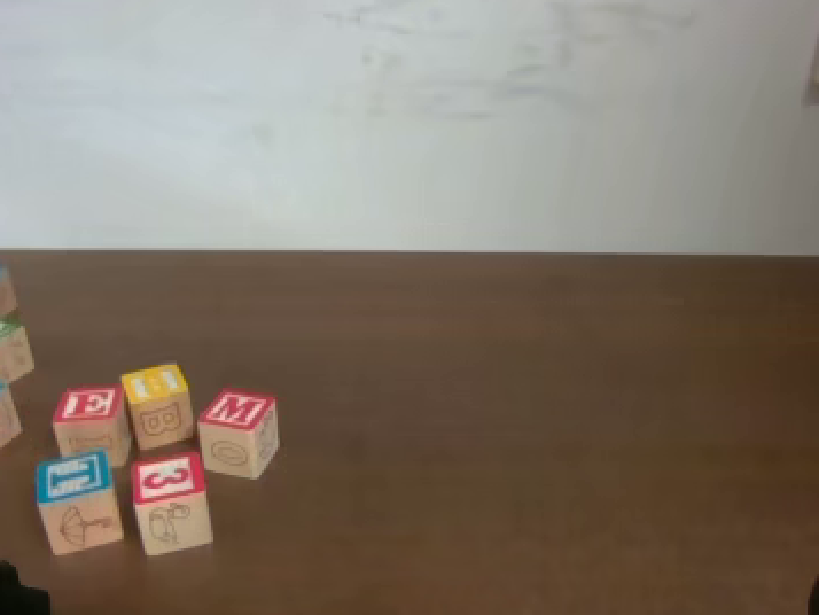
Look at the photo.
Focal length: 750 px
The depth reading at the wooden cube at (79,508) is 13 in.
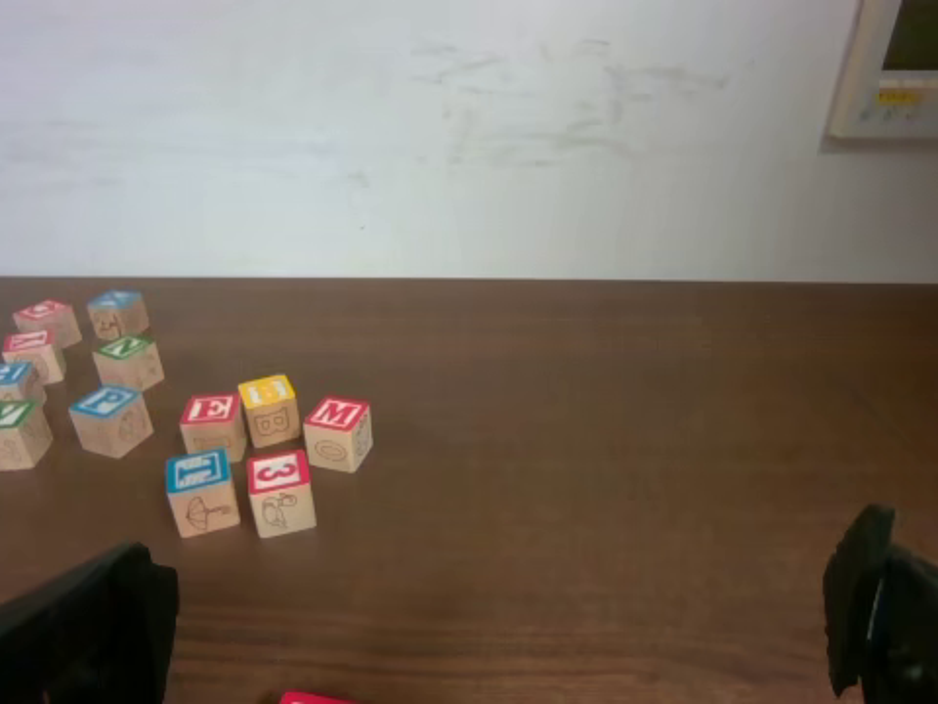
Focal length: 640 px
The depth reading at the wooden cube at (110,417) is 15 in.
